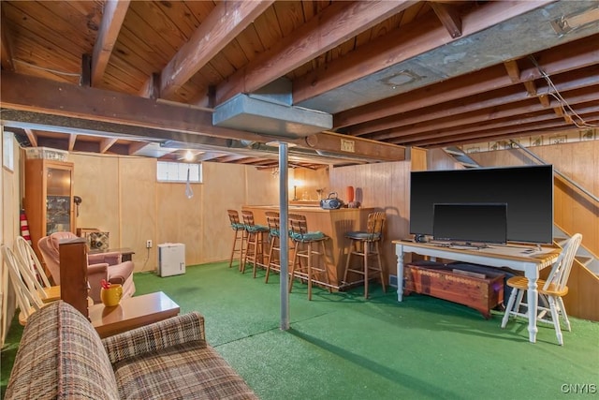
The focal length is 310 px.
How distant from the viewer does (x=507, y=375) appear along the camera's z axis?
231 cm

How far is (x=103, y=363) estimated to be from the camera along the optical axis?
117 cm

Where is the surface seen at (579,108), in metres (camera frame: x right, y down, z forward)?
(2.59, -0.85, 2.84)

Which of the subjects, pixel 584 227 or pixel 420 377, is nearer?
pixel 420 377

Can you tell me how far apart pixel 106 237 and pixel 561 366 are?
19.2 ft

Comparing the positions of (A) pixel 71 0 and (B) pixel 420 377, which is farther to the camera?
(B) pixel 420 377

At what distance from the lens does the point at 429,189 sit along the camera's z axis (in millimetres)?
3953

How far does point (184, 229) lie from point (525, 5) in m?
5.78

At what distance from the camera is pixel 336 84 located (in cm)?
204

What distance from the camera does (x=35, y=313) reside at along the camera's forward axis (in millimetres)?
1389

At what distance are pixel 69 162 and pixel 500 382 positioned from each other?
543 cm

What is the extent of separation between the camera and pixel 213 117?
102 inches

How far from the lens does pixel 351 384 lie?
2.22 meters

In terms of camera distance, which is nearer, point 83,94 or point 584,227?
point 83,94

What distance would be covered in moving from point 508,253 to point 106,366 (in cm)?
350

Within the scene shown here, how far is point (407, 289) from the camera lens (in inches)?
159

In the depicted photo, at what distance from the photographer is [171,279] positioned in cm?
496

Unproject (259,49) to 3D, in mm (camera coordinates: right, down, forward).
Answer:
(-243, -919, 1873)

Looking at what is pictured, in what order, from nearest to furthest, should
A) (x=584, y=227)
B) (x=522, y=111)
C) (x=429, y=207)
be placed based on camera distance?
(x=522, y=111) → (x=429, y=207) → (x=584, y=227)

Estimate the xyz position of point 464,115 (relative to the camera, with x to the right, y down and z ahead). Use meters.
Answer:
(1.70, -0.87, 3.16)

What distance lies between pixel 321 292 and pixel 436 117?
2.67 meters

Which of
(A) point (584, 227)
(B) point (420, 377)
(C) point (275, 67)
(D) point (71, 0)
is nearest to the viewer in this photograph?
(D) point (71, 0)

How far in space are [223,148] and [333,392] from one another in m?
2.54
